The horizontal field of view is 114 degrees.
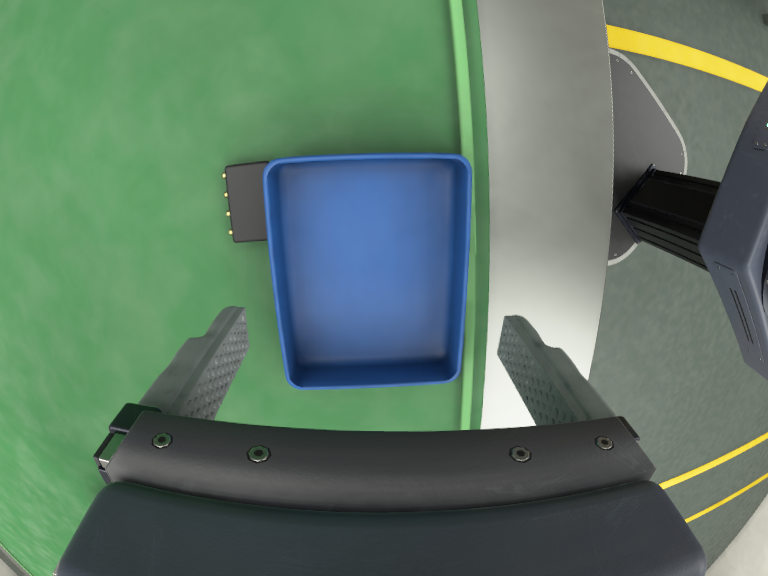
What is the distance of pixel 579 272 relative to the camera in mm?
257

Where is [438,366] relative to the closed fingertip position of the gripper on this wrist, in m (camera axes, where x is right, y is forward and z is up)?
(0.040, 0.090, -0.034)

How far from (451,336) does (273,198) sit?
14.0cm

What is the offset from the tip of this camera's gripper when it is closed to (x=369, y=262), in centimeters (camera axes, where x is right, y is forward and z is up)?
(-0.5, 7.2, 3.5)

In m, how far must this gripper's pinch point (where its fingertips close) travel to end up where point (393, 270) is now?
0.081

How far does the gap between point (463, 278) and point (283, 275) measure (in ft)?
0.347

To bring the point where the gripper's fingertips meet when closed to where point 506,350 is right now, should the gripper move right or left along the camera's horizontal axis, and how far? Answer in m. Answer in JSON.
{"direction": "right", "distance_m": 0.056}

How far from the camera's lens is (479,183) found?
22.5 centimetres

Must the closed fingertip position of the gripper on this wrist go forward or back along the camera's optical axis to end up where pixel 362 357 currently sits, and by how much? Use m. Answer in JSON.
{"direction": "forward", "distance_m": 0.095}

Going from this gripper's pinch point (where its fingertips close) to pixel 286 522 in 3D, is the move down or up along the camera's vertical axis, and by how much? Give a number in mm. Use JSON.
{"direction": "down", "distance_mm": 17}

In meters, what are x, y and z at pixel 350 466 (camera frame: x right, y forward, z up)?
(-0.006, 0.064, -0.032)

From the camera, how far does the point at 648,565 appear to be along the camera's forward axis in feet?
0.129

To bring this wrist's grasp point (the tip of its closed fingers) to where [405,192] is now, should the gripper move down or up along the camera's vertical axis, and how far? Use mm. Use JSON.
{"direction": "up", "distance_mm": 75}

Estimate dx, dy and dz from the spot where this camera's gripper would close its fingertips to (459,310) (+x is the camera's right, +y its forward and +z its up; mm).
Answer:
(48, 62, 6)

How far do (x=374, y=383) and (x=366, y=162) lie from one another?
0.134m

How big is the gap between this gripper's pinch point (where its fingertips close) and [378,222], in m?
0.086

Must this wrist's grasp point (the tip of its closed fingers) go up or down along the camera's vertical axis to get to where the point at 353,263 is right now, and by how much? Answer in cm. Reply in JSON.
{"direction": "up", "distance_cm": 3.4}

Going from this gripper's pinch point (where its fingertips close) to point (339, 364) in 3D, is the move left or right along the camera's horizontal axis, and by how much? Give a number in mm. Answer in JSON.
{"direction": "left", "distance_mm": 27}

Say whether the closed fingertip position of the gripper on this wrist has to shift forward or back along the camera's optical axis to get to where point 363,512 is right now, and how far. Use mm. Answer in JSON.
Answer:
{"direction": "back", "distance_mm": 106}

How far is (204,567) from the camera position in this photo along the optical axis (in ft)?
0.133
